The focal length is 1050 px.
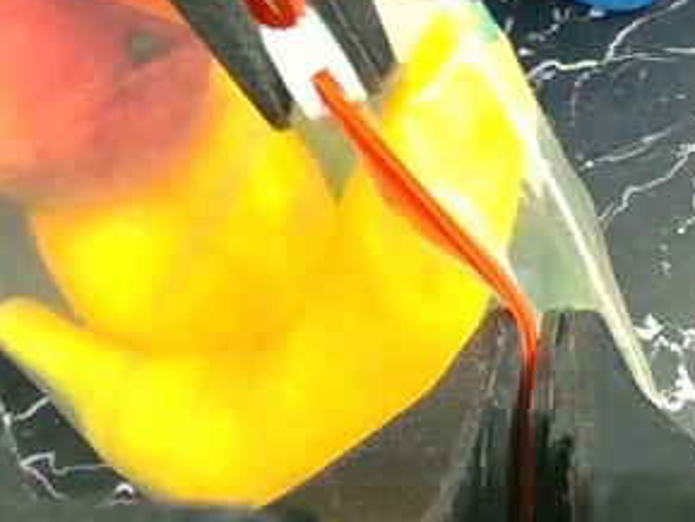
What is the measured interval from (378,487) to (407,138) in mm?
76

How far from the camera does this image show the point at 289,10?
148 millimetres

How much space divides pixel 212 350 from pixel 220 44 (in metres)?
0.09

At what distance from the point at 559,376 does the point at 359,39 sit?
5.9cm

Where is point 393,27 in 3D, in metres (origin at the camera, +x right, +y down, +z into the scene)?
(0.007, -0.035, 0.160)

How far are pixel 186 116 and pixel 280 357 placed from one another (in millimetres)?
47

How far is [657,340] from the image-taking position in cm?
39.5

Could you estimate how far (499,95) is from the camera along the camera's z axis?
15.8 centimetres

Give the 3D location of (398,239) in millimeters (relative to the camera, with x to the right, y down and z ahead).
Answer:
(8, -3, 167)

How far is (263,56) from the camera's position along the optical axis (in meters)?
0.15

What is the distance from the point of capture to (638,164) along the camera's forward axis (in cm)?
42.5

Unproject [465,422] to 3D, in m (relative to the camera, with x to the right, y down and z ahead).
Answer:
(0.012, 0.016, 0.102)

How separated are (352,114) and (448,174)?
0.054 feet

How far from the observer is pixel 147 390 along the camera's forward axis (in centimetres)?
23.1

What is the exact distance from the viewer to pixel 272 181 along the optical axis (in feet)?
0.61

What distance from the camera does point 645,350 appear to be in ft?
1.29

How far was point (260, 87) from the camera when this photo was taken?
0.15m
